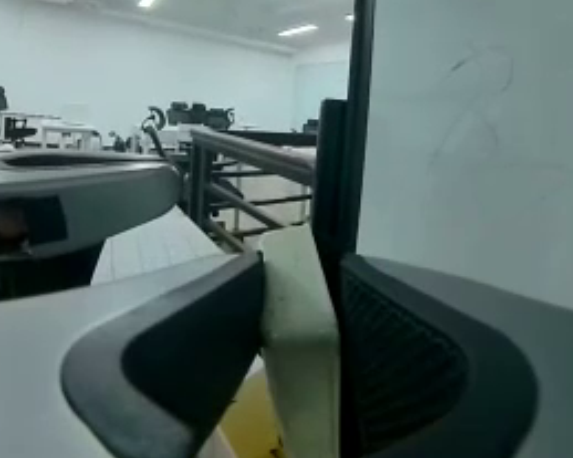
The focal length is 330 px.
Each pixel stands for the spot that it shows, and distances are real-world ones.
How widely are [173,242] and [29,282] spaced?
823 mm

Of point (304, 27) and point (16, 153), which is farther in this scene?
point (304, 27)

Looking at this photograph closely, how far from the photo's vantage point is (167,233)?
39.69 inches

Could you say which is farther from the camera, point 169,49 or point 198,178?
point 169,49

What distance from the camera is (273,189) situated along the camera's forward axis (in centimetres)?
226.7

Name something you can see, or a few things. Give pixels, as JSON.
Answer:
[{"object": "eraser", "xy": [301, 375]}]

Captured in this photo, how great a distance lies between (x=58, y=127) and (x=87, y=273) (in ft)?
14.573

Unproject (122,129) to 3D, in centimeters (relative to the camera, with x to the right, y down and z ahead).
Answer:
(-247.6, -133.2, 465.5)

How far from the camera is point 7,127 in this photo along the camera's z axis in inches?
136.37

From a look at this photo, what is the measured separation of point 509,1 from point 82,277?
0.829 ft

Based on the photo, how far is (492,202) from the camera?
145 mm

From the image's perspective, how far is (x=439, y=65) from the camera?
0.150 meters

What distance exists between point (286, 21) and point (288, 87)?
1.054 metres

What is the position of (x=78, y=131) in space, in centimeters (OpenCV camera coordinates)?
(-255.6, -100.0, 368.0)

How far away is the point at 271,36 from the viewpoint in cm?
432.2

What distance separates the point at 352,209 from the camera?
0.231m

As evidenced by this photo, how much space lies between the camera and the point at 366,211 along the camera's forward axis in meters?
0.221

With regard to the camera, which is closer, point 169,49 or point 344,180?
point 344,180
